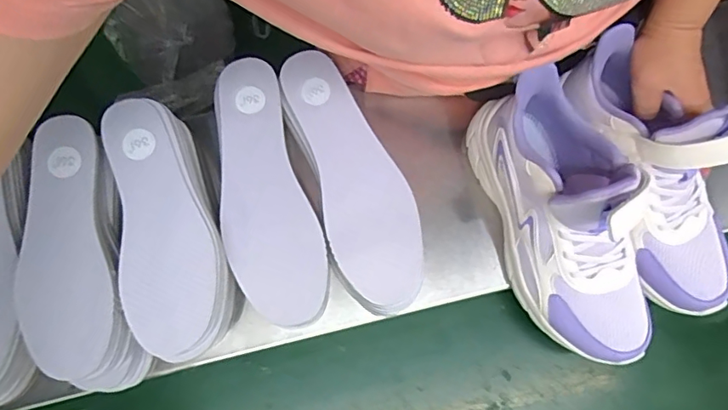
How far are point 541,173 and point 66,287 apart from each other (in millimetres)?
389

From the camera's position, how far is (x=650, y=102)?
42.2 centimetres

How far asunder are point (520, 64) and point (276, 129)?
22.0cm

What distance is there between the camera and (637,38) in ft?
1.397

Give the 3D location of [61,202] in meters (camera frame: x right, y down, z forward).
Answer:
(-0.251, -0.002, 0.425)

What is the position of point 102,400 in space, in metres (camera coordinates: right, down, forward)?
(-0.241, 0.180, 0.471)

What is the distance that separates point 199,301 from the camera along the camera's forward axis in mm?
393

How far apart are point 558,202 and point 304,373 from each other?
0.895ft

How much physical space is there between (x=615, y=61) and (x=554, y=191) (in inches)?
5.20

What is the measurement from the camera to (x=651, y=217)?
0.429 metres

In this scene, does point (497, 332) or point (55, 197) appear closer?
point (55, 197)

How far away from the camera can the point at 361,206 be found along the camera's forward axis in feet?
1.463

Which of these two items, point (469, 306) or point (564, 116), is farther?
point (469, 306)

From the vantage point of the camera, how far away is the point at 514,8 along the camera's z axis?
10.88 inches

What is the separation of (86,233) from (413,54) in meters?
0.314

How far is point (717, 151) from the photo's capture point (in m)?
0.363

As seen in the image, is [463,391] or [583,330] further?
[463,391]

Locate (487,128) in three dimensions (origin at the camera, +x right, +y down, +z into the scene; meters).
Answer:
(0.113, -0.070, 0.468)

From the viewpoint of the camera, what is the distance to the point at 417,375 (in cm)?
47.8

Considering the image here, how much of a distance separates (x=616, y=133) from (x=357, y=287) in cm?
25.0

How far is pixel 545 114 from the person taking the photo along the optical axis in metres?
0.425
